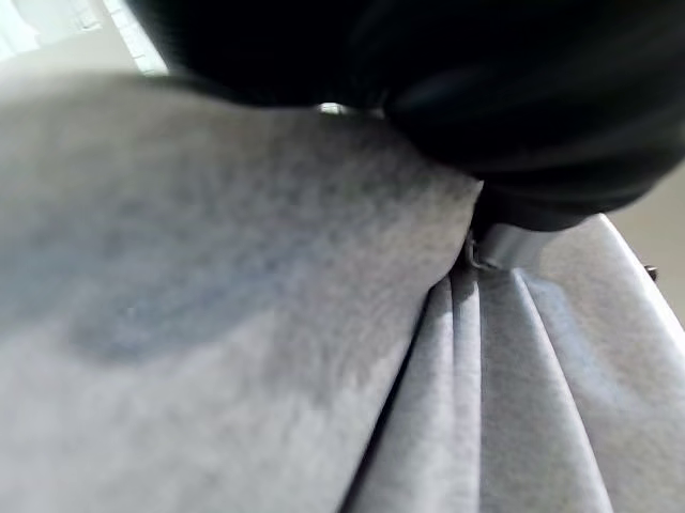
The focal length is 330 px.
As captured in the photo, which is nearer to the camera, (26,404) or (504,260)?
(26,404)

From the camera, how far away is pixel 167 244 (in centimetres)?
4.4

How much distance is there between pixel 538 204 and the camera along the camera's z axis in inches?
2.37

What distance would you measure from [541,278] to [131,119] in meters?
0.099

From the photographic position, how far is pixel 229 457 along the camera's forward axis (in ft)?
0.143

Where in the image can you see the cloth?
(215, 354)

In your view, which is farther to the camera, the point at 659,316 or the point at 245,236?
the point at 659,316

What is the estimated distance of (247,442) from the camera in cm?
4.5

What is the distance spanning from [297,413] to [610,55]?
60 mm

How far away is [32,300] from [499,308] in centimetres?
8.1

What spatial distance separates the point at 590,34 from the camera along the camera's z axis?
0.120 ft

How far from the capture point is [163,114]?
43mm

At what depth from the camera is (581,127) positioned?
4.4 centimetres

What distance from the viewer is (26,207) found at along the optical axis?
0.038m

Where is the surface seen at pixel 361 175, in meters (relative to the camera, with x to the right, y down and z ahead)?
(0.002, -0.016, 0.053)

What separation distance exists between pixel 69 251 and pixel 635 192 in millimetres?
81

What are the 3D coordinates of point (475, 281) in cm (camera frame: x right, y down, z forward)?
(3.1, 0.1, 8.2)

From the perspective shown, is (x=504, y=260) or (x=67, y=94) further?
(x=504, y=260)
